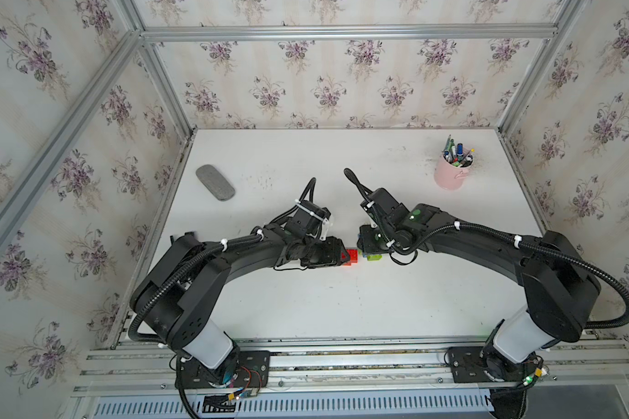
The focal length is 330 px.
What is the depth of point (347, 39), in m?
1.016
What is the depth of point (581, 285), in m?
0.466
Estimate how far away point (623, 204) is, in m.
0.788
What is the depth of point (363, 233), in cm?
77.0
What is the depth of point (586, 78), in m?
0.904
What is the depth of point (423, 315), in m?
0.817
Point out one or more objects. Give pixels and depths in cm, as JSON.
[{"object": "aluminium mounting rail", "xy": [299, 364], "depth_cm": 75.7}, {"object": "white vented cable duct", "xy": [384, 402], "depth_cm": 70.7}, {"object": "grey oval eraser", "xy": [213, 179], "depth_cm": 104.0}, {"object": "pink pen cup", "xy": [451, 167], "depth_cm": 97.9}]
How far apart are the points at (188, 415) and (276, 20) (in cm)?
97.2
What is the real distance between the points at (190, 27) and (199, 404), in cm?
94.5
